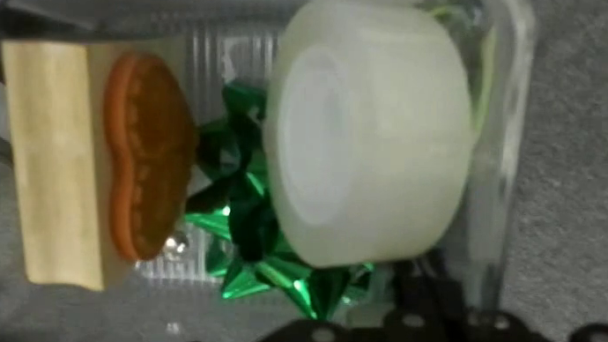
Question: I want to know how far pixel 28,130 is from the camera.
A. 0.068 m B. 0.129 m C. 0.036 m D. 0.019 m
Answer: B

Question: Please report the distance between the lens and pixel 40,136.
A. 0.074 m B. 0.129 m C. 0.225 m
Answer: B

Question: Depth reading at pixel 136,193?
A. 0.241 m B. 0.138 m
Answer: B

Question: What's the distance to pixel 434,312 from the camera position?
A. 0.064 m B. 0.031 m C. 0.131 m
Answer: C

Question: Give the depth of pixel 580,39 relative to the camera.
A. 0.167 m B. 0.094 m C. 0.531 m D. 0.298 m
Answer: D

